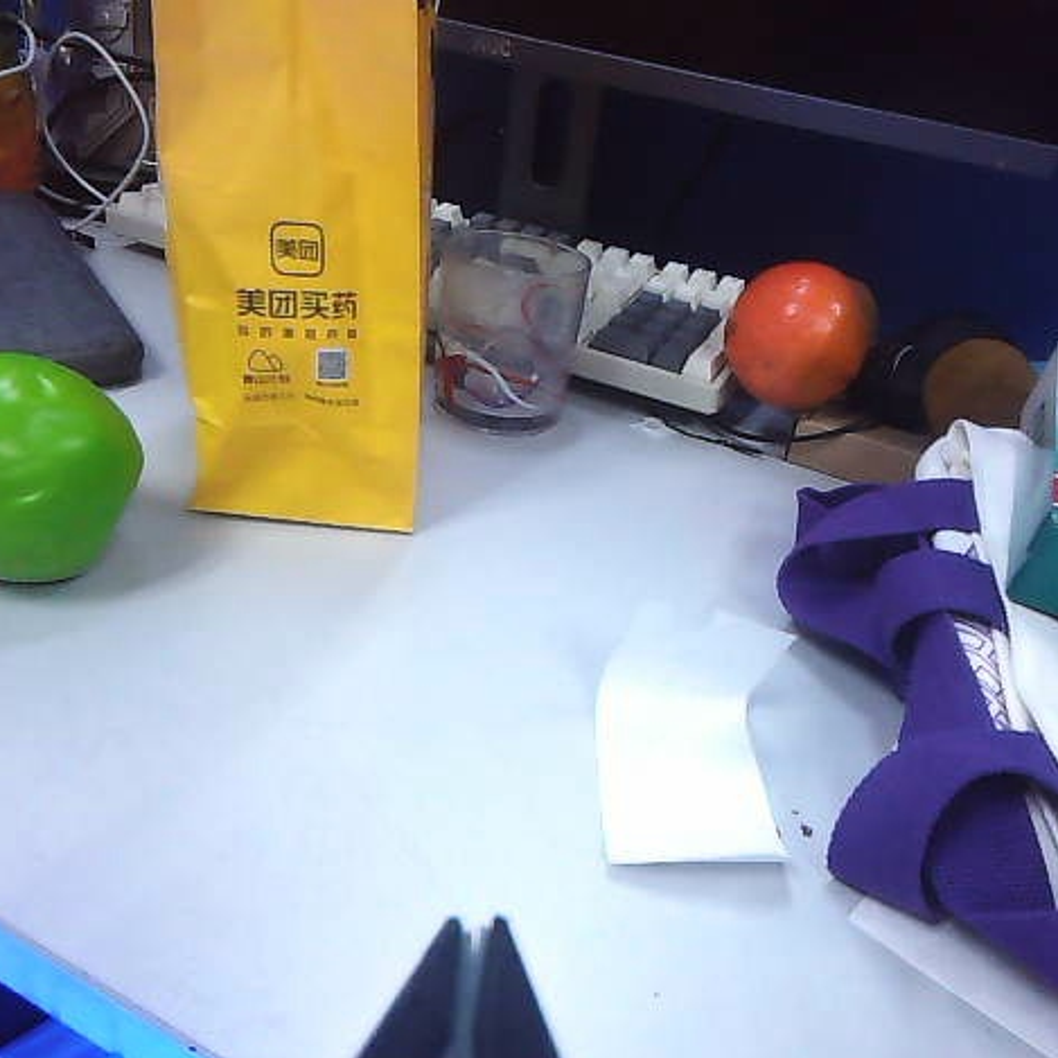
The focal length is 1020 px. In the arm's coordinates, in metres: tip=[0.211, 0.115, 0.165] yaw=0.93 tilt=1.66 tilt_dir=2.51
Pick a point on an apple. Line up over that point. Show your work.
Apple: at (14, 468)
Spot straight below the gripper: below the image
Gap right in the image ≈ -0.168 m
Gap up in the image ≈ 0.244 m
Image right, in the arm's axes = (cos(yaw), sin(yaw)) = (cos(0.93), sin(0.93)) = (0.598, 0.802)
Image up, in the arm's axes = (-sin(yaw), cos(yaw)) = (-0.802, 0.598)
Move = gap right · image right + gap up · image up = -0.168 · (0.598, 0.802) + 0.244 · (-0.802, 0.598) = (-0.296, 0.011) m
New position = tip + move = (0.211, 0.115) + (-0.296, 0.011) = (-0.085, 0.126) m
Length of the move = √((-0.296)² + 0.011²) = 0.296 m
Lined up before moving (within 0.02 m)? 0.296 ≥ 0.02, so no
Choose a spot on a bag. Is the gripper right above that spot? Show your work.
Bag: at (296, 249)
Spot straight below the gripper: below the image
Gap right in the image ≈ -0.097 m
Gap up in the image ≈ 0.318 m
Image right, in the arm's axes = (cos(yaw), sin(yaw)) = (cos(0.93), sin(0.93)) = (0.598, 0.802)
Image up, in the arm's axes = (-sin(yaw), cos(yaw)) = (-0.802, 0.598)
Move = gap right · image right + gap up · image up = -0.097 · (0.598, 0.802) + 0.318 · (-0.802, 0.598) = (-0.313, 0.112) m
New position = tip + move = (0.211, 0.115) + (-0.313, 0.112) = (-0.102, 0.227) m
Length of the move = √((-0.313)² + 0.112²) = 0.332 m
Lined up (within 0.02 m)? 0.332 ≥ 0.02, so no
